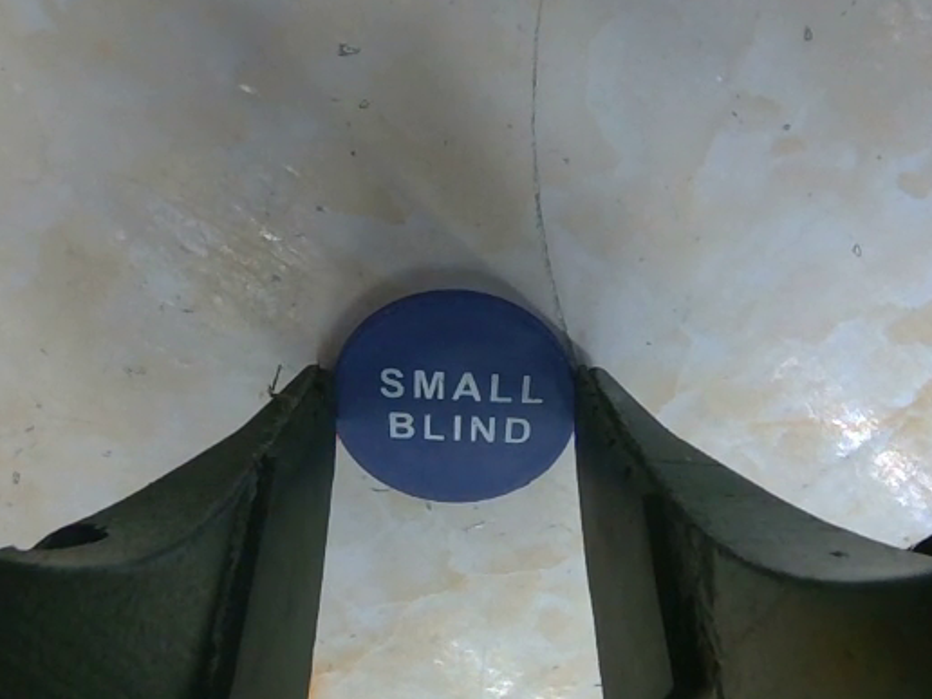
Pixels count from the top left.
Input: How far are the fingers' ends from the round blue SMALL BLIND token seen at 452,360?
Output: 0.009 m
